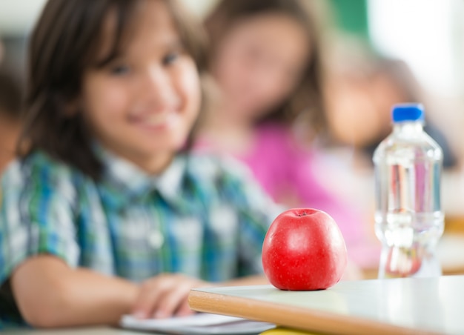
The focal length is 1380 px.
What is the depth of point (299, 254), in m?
1.09
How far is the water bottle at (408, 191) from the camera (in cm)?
136.1
